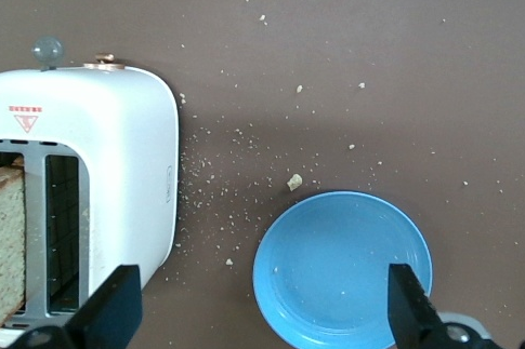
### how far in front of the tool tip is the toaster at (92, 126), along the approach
14.4 cm ahead.

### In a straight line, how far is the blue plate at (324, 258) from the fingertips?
Roughly 33.2 cm.

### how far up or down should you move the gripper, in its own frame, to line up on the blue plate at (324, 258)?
You'd move 12.9 cm down.

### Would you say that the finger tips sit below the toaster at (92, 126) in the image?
Yes.

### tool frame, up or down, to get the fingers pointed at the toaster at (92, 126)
Move up.

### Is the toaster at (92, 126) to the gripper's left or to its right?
My answer: left.

